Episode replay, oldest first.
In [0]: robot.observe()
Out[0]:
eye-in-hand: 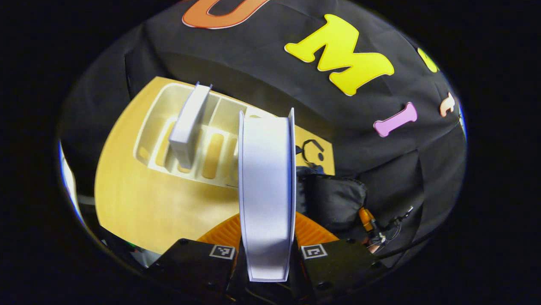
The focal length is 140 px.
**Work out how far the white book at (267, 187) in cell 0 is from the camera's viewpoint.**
The picture puts the white book at (267, 187) in cell 0 at a depth of 98 mm.

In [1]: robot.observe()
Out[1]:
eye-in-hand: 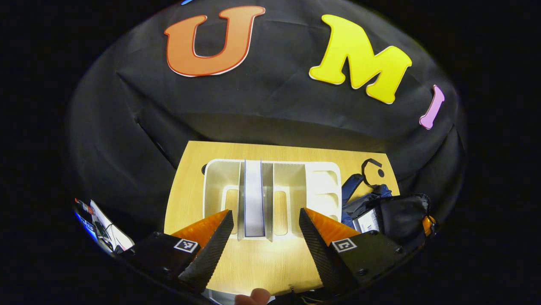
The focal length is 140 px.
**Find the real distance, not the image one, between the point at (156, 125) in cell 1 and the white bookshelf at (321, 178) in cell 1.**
The distance separating the point at (156, 125) in cell 1 and the white bookshelf at (321, 178) in cell 1 is roughly 669 mm.

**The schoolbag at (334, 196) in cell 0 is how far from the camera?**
The estimated depth of the schoolbag at (334, 196) in cell 0 from the camera is 437 mm.

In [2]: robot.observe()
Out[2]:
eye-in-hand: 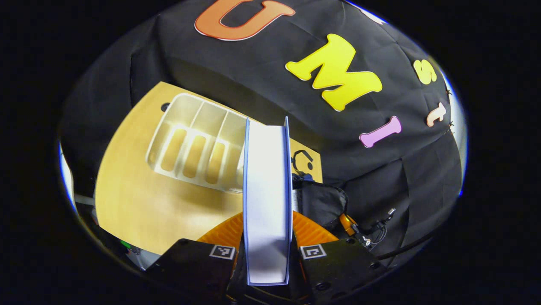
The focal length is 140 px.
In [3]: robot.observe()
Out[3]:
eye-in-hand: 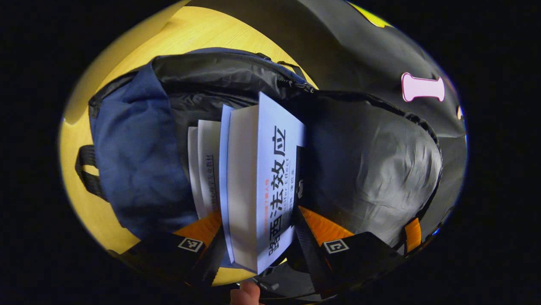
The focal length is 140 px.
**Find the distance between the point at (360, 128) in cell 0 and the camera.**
Looking through the camera, the point at (360, 128) in cell 0 is about 620 mm away.

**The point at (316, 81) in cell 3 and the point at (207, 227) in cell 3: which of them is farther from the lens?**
Between the point at (316, 81) in cell 3 and the point at (207, 227) in cell 3, the more distant from the lens is the point at (316, 81) in cell 3.

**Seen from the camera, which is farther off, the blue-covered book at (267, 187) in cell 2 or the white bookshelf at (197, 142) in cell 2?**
When the blue-covered book at (267, 187) in cell 2 and the white bookshelf at (197, 142) in cell 2 are compared by camera distance, the farther is the white bookshelf.

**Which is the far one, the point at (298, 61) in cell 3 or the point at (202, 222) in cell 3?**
Given the point at (298, 61) in cell 3 and the point at (202, 222) in cell 3, the farther one from the lens is the point at (298, 61) in cell 3.

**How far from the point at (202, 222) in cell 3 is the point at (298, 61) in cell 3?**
A string stretched from the point at (298, 61) in cell 3 to the point at (202, 222) in cell 3 would measure 553 mm.

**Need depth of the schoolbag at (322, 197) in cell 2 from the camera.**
The schoolbag at (322, 197) in cell 2 has a depth from the camera of 515 mm.

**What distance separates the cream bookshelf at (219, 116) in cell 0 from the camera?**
The picture puts the cream bookshelf at (219, 116) in cell 0 at a depth of 387 mm.

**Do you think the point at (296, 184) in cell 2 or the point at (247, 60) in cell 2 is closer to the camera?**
Between the point at (247, 60) in cell 2 and the point at (296, 184) in cell 2, the nearer to the camera turns out to be the point at (247, 60) in cell 2.

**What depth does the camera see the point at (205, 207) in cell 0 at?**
The point at (205, 207) in cell 0 sits 357 mm from the camera.

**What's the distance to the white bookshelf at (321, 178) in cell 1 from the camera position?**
The white bookshelf at (321, 178) in cell 1 is at a depth of 315 mm.

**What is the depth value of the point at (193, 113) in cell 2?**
The distance from the camera to the point at (193, 113) in cell 2 comes out to 362 mm.

